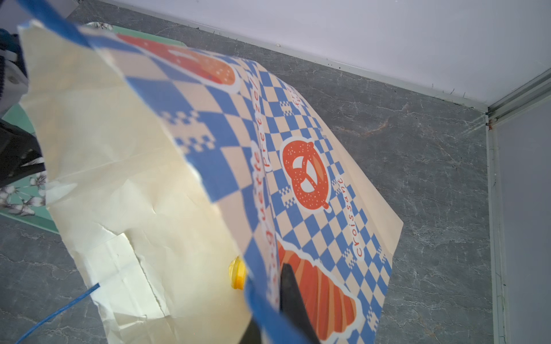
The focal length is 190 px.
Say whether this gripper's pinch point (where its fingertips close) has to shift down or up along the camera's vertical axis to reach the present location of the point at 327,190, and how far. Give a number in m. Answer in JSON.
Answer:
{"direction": "up", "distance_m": 0.031}

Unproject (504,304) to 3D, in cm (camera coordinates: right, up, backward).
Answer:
(38.8, -22.5, -33.2)

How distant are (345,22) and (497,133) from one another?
0.42 m

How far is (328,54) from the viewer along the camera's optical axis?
1.626 feet

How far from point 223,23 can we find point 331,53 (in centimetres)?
29.5

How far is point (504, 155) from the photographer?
42.4 cm

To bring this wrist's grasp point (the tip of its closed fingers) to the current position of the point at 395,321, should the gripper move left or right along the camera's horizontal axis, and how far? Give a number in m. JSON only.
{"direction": "right", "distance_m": 0.192}

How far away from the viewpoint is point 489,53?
39.1 centimetres

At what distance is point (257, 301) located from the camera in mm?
63

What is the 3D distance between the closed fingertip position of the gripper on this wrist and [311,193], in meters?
0.07

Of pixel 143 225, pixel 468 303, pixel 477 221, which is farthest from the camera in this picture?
pixel 477 221

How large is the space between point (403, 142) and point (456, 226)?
0.18m

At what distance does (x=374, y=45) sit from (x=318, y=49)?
0.428 feet

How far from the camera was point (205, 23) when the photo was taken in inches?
20.71

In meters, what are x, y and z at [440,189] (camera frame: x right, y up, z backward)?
(0.326, -0.045, -0.390)

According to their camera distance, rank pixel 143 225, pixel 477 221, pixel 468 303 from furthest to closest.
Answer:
pixel 477 221 → pixel 468 303 → pixel 143 225

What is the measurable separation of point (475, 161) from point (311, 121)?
45.1 centimetres

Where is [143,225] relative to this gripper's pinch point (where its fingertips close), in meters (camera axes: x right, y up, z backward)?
(-0.145, -0.011, -0.113)

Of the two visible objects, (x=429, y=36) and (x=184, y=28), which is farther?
(x=184, y=28)

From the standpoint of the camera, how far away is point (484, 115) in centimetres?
45.0

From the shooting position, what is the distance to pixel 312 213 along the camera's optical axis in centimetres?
13.7

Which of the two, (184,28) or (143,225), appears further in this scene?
(184,28)

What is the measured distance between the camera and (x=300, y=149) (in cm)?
16.0

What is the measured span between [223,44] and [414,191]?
0.55 m

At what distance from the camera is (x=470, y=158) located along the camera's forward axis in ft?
1.36

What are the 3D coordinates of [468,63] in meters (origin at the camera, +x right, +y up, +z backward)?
(0.412, 0.206, -0.419)
